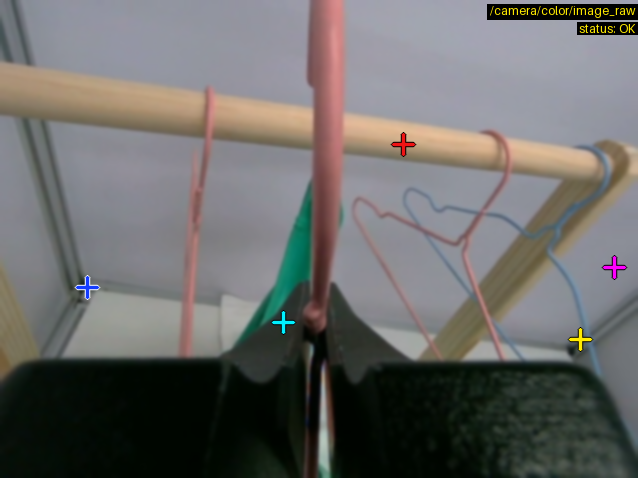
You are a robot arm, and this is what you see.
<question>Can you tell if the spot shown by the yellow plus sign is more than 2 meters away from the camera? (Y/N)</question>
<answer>N.</answer>
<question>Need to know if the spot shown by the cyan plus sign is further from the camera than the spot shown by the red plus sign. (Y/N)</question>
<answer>N.</answer>
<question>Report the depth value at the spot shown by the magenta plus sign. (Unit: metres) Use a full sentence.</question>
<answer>Seen from the camera, the spot shown by the magenta plus sign lies at a depth of 0.818 meters.</answer>
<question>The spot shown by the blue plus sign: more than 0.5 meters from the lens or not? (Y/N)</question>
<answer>Y.</answer>
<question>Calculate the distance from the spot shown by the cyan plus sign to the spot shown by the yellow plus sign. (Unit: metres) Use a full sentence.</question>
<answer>Going straight from the spot shown by the cyan plus sign to the spot shown by the yellow plus sign covers 1.133 meters.</answer>
